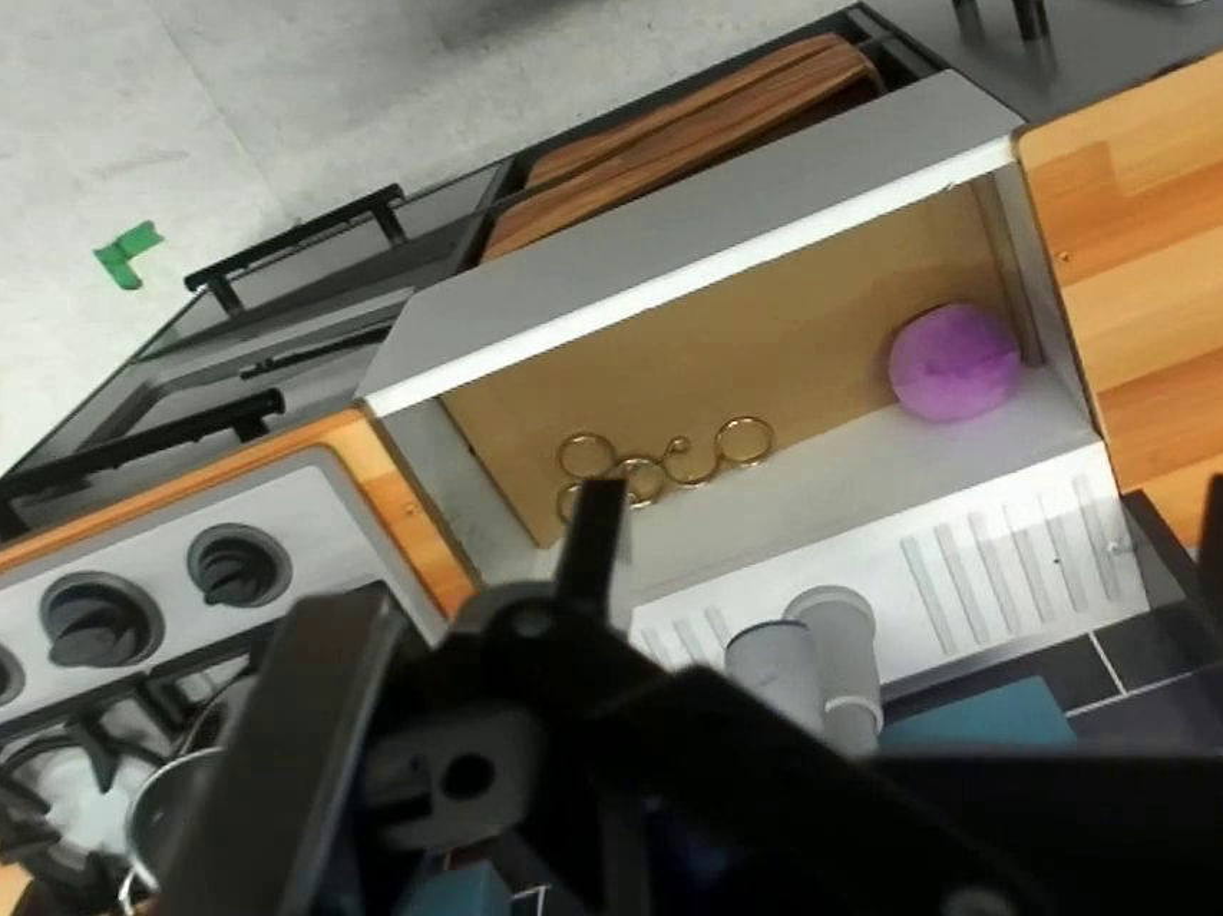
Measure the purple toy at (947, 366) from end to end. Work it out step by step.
Actual size ~ 7.3 cm
Endpoints: (891, 386), (1015, 342)
Size in the image = sqrt((1015 - 891)**2 + (386 - 342)**2) = 132 px
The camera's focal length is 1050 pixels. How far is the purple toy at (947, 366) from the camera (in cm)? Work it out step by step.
Depth = focal length * actual size / size in the image = 1050 * 7.3 / 132 = 58.1 cm
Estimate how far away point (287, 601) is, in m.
0.548
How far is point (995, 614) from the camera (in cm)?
56.7
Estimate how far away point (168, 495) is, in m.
0.547
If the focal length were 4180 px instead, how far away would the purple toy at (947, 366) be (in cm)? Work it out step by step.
Depth = focal length * actual size / size in the image = 4180 * 7.3 / 132 = 231.2 cm
